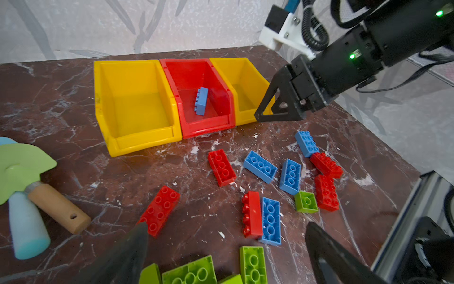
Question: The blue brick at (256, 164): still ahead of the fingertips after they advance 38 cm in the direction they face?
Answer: nope

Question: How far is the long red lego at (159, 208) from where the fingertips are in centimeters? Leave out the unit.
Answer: 18.5

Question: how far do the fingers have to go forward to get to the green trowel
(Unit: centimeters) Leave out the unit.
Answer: 8.7

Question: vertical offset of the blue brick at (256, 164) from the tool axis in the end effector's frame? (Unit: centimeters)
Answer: 10.1 down

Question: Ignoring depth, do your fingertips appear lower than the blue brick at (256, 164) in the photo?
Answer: yep

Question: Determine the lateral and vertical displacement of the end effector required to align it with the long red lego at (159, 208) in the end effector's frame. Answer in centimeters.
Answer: 9.9 left and 10.7 down

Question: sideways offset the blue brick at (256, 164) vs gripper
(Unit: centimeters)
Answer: 6.6 right

